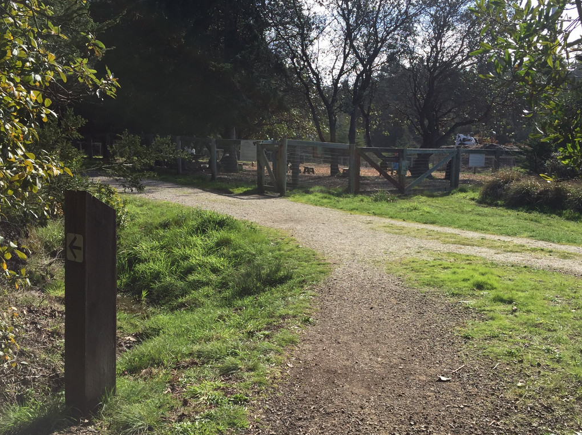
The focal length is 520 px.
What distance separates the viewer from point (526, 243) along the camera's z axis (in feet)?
29.9

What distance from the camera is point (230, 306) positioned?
654 cm

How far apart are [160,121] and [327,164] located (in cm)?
901

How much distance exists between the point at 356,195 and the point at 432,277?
30.7ft

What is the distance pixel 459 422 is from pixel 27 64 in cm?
349

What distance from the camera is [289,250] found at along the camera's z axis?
26.8 ft

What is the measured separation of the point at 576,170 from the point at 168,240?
716cm

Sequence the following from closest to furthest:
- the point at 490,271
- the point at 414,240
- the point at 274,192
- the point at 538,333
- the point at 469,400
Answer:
1. the point at 469,400
2. the point at 538,333
3. the point at 490,271
4. the point at 414,240
5. the point at 274,192

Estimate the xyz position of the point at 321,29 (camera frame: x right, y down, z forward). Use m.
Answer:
(1.54, -9.45, 26.33)

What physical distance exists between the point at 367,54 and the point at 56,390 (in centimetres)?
2461

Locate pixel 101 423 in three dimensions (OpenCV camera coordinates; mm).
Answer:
(-1219, 1331, 3365)

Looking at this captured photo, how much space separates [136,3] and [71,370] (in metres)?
21.2

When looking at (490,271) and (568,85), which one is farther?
(490,271)

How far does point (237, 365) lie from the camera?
14.4 feet

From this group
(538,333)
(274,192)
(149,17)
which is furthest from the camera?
(149,17)

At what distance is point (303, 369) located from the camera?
434 centimetres

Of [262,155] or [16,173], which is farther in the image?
[262,155]

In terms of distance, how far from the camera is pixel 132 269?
8.59 m

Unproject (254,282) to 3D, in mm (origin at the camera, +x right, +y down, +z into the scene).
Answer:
(-482, 866, 6951)

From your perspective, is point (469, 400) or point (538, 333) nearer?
point (469, 400)

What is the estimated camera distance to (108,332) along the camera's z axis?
3599 mm

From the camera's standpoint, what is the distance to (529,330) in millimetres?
4730

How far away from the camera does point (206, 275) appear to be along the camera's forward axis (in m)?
7.91
